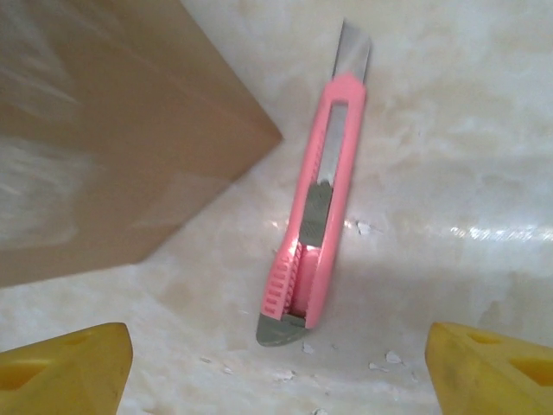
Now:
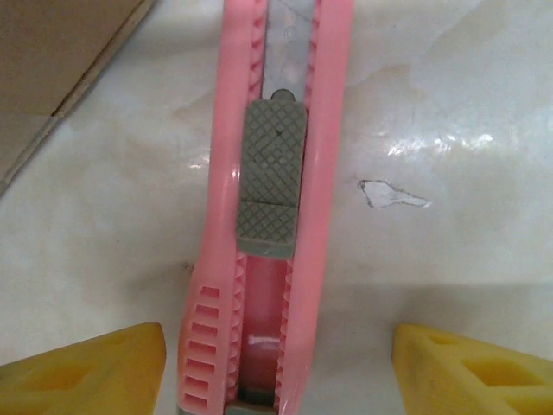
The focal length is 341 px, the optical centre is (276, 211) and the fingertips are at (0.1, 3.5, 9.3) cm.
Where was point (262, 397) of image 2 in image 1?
[300, 314]
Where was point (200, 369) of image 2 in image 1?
[274, 294]
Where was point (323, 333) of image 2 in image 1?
[333, 293]
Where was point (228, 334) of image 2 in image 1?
[289, 279]
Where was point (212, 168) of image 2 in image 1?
[293, 207]
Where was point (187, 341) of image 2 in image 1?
[270, 281]
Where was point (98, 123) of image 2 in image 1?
[248, 185]
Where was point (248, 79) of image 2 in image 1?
[311, 176]
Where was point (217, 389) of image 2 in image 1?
[280, 304]
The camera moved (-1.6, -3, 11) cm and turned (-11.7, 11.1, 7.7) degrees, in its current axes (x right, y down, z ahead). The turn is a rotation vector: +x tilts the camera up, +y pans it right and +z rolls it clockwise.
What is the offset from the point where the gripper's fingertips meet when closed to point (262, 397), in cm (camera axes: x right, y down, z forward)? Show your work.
In image 1: (300, 314)
Lens distortion: small
Without the rotation = (300, 314) rotated by (11.7, -11.1, -7.7) degrees = (243, 242)
Shift in y = 242 - 397 = -155 px
Pixels from centre = 242 - 211 = 31 px
Depth = (focal length × move down - pixels from centre × move ahead) / shift = (341 × (-3) - 31 × 11) / (-155) = (-1023 - 341) / (-155) = -1364 / (-155) = 8.8 cm
Right of the camera = (x - centre x) × depth / focal length = (262 - 276) × 8.8 / 341 = -0.4 cm
Down from the camera = (y - centre y) × depth / focal length = (397 - 211) × 8.8 / 341 = 4.8 cm
Offset = (right, down, depth) - fingertips = (-0.4, 4.8, 8.8) - (0.1, 3.5, 9.3) = (-0.5, 1.3, -0.5) cm
Would the fingertips close on that exact spot? yes
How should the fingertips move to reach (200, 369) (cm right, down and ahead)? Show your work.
In image 1: (274, 294)
Lens distortion: small
Without the rotation = (274, 294) rotated by (11.7, -11.1, -7.7) degrees = (214, 228)
Shift in y = 228 - 369 = -141 px
Pixels from centre = 228 - 211 = 17 px
Depth = (focal length × move down - pixels from centre × move ahead) / shift = (341 × (-3) - 17 × 11) / (-141) = (-1023 - 187) / (-141) = -1210 / (-141) = 8.6 cm
Right of the camera = (x - centre x) × depth / focal length = (200 - 276) × 8.6 / 341 = -1.9 cm
Down from the camera = (y - centre y) × depth / focal length = (369 - 211) × 8.6 / 341 = 4.0 cm
Offset = (right, down, depth) - fingertips = (-1.9, 4.0, 8.6) - (0.1, 3.5, 9.3) = (-2.0, 0.5, -0.7) cm
Would the fingertips close on that exact spot? maybe
